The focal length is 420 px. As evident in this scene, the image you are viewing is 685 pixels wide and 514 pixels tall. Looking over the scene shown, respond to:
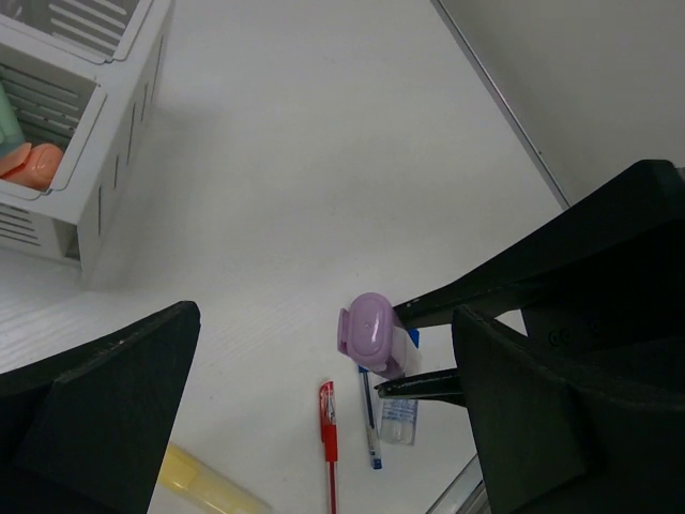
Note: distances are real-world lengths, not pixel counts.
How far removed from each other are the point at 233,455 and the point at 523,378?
11.33 inches

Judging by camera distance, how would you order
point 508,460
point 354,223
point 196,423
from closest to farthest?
point 508,460 → point 196,423 → point 354,223

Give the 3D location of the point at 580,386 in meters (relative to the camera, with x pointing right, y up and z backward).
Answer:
(0.044, -0.022, -0.076)

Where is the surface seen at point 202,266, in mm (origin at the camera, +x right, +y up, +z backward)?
(-116, -2, -358)

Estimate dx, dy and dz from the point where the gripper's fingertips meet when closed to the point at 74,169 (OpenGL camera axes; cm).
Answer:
(-13.0, 6.5, -6.3)

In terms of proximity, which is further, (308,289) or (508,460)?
(308,289)

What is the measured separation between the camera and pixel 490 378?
0.110m

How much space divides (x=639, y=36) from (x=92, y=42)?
2.269 ft

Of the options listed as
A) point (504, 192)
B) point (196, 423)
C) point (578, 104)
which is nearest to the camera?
point (196, 423)

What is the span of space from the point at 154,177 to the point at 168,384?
0.285 meters

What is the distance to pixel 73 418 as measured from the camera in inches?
3.18

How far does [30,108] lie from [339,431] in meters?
0.329

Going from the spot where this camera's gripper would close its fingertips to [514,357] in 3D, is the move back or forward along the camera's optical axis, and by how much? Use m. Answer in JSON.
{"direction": "back", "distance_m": 0.054}

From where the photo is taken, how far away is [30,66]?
226 millimetres

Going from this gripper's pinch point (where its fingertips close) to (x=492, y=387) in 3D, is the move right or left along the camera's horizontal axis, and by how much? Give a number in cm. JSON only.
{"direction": "right", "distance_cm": 4.6}

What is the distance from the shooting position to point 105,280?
31.9 cm

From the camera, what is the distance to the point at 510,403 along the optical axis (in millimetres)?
98

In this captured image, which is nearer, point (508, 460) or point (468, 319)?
point (508, 460)

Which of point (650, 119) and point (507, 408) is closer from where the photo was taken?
point (507, 408)

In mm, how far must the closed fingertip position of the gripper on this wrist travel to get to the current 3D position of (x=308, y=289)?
249

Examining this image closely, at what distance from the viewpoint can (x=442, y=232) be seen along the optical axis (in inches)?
19.93

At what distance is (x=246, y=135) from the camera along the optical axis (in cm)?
42.1

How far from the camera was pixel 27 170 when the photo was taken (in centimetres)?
20.4

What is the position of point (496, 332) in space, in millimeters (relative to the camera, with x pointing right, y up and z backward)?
(42, -18, -111)

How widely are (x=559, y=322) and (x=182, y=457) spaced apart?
26.0cm

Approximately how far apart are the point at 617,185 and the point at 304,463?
0.306 m

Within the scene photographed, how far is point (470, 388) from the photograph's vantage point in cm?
12.8
